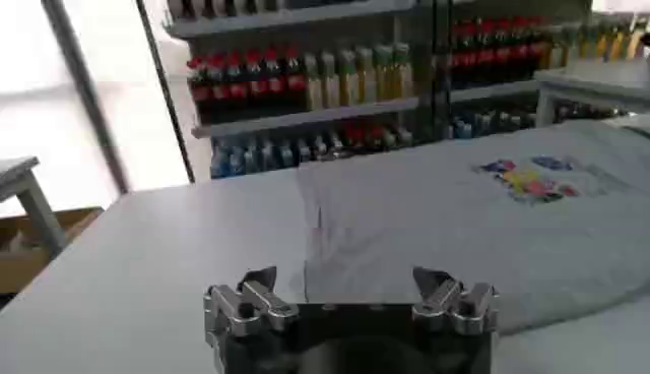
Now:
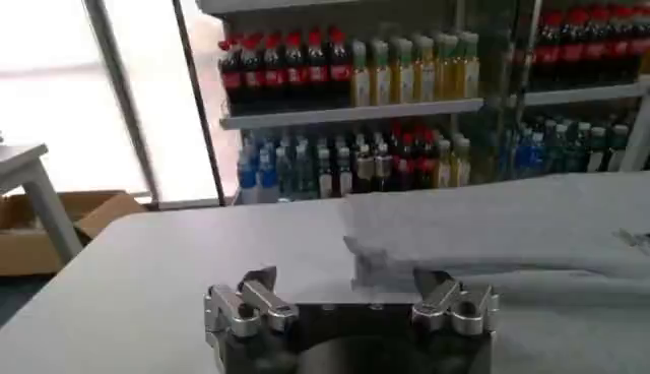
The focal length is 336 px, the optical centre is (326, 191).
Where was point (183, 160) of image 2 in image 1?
[157, 173]
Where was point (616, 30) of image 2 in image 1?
[517, 37]
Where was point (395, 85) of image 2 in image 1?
[344, 90]
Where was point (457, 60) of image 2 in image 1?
[394, 66]
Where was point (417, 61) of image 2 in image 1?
[361, 69]
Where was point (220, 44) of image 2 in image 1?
[188, 63]
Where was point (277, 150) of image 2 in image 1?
[245, 154]
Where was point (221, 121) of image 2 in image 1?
[194, 130]
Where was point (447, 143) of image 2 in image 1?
[393, 137]
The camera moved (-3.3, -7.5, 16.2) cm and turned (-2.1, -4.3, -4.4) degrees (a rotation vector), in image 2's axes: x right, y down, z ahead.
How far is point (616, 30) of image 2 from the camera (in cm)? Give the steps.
In image 1: (517, 37)
Lens distortion: small
With the camera's turn undone = (517, 37) rotated by (2.1, 4.3, 4.4) degrees = (568, 31)
Disparity in x = 568 - 616 = -48 px
Pixels from centre = 568 - 326 = 242 px
Depth = (focal length × move right - pixels from centre × move ahead) / disparity = (336 × (-3.3) - 242 × 16.2) / (-48) = (-1108.8 - 3920.4) / (-48) = -5029.2 / (-48) = 104.8 cm
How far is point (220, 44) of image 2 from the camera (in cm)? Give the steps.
In image 1: (188, 63)
Lens distortion: small
With the camera's turn undone = (188, 63) rotated by (2.1, 4.3, 4.4) degrees = (225, 43)
Disparity in x = 225 - 220 = 5 px, too small to triangulate
Estimated depth ≈ 107.6 cm
